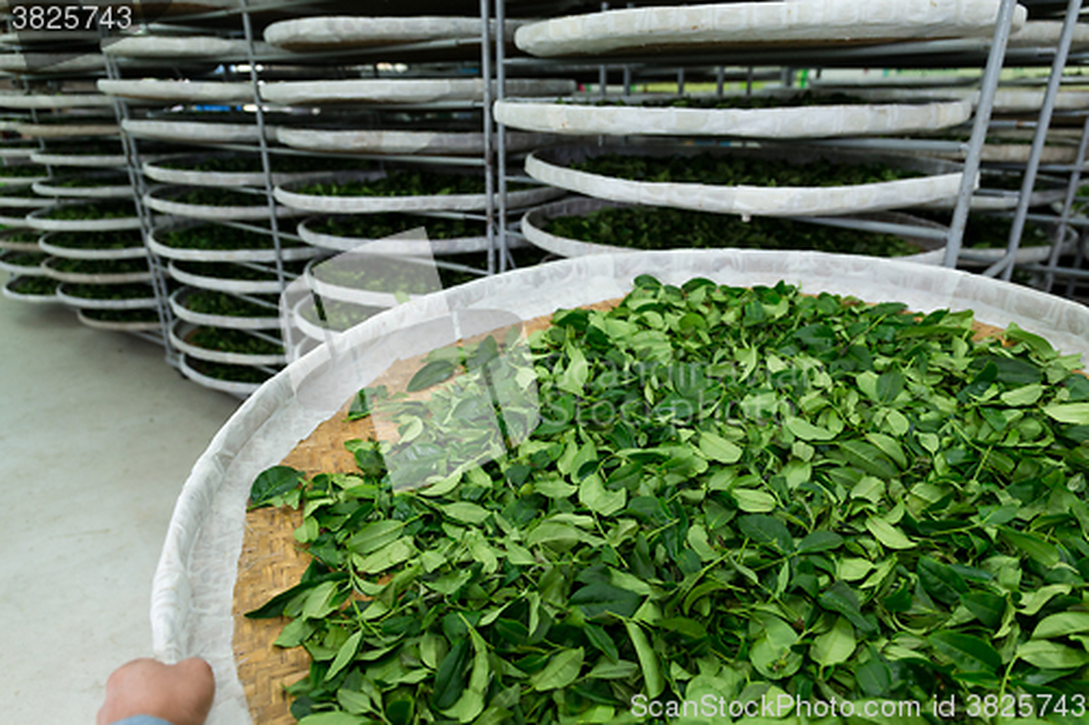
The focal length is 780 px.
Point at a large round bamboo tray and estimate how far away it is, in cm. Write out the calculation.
Pixel: (730, 118)
Opposite edges: (495, 114), (965, 118)
Span in pixels = sqrt((965 - 495)^2 + (118 - 114)^2) = 470 px
Actual span: about 98.0 cm
Depth = focal length * actual span / span in pixels = 780 * 98.0 / 470 = 162.6 cm
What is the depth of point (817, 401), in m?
1.19
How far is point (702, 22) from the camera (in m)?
1.48
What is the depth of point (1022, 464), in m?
1.06
